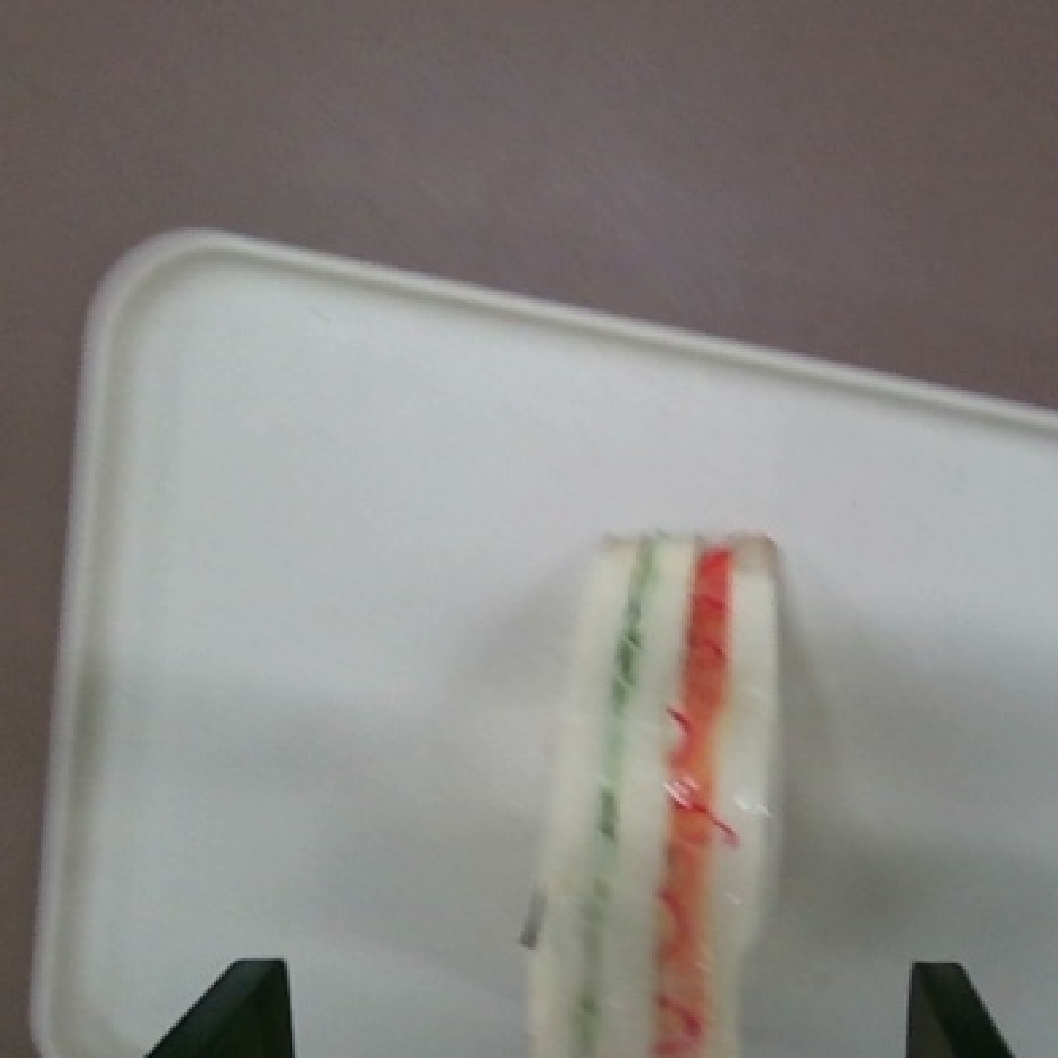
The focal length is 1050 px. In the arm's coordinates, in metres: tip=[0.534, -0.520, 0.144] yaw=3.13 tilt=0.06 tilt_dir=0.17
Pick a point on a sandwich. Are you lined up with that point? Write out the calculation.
Sandwich: pixel (658, 856)
Going straight down, the gripper lands at: (647, 821)
Offset right in the picture ≈ 0.002 m
Offset up in the picture ≈ -0.008 m
Picture right, in the arm's axes = (cos(yaw), sin(yaw)) = (cos(3.13), sin(3.13)) = (-1.000, 0.012)
Picture up, in the arm's axes = (-sin(yaw), cos(yaw)) = (-0.012, -1.000)
Move = offset right × picture right + offset up × picture up = 0.002 × (-1.000, 0.012) + (-0.008) × (-0.012, -1.000) = (-0.002, 0.008) m
New position = tip + move = (0.534, -0.520) + (-0.002, 0.008) = (0.532, -0.512) m
Length of the move = √((-0.002)² + 0.008²) = 0.008 m
Lined up (within 0.02 m)? 0.008 < 0.02, so yes
